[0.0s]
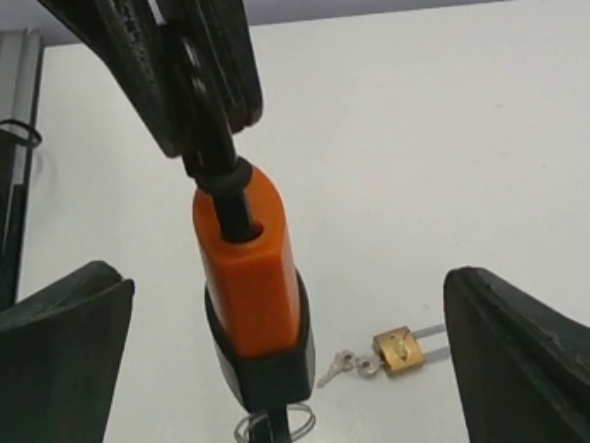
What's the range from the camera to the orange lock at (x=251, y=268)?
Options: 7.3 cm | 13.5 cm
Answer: 13.5 cm
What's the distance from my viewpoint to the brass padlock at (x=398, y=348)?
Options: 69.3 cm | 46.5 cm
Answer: 46.5 cm
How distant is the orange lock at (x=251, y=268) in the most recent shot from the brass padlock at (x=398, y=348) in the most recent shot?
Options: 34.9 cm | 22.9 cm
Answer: 34.9 cm
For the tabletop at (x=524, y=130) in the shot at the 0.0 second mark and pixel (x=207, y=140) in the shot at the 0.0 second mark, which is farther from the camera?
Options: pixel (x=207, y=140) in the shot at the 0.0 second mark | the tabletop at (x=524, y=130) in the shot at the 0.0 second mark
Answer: the tabletop at (x=524, y=130) in the shot at the 0.0 second mark
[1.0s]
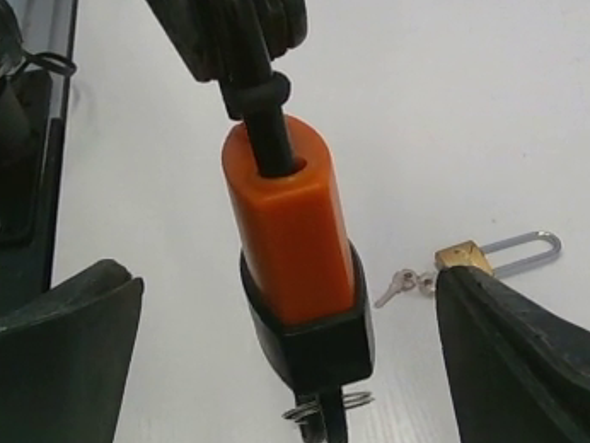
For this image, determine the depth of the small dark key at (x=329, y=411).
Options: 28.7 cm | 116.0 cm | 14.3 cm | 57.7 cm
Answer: 14.3 cm
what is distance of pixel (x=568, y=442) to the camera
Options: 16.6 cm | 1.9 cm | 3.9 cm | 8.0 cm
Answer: 8.0 cm
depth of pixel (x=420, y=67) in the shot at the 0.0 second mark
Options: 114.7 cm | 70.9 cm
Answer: 70.9 cm
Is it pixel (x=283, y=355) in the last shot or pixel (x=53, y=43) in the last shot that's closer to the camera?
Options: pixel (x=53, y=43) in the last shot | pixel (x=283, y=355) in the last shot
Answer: pixel (x=283, y=355) in the last shot
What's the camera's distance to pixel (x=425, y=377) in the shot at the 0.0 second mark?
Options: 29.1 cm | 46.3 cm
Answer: 46.3 cm
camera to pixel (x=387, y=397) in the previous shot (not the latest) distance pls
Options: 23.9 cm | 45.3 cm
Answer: 45.3 cm
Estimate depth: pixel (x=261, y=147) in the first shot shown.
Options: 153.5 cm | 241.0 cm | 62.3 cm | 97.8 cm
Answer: 62.3 cm
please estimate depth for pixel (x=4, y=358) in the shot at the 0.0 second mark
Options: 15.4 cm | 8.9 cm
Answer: 8.9 cm
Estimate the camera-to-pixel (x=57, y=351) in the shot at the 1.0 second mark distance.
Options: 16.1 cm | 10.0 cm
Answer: 10.0 cm
